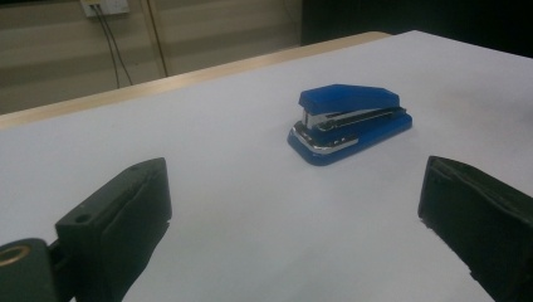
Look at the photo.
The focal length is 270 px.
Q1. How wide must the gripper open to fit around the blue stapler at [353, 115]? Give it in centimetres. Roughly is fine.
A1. 7 centimeters

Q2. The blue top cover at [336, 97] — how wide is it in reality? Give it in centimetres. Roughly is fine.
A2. 2 centimeters

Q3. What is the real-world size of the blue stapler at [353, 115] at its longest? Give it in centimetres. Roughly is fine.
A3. 12 centimeters

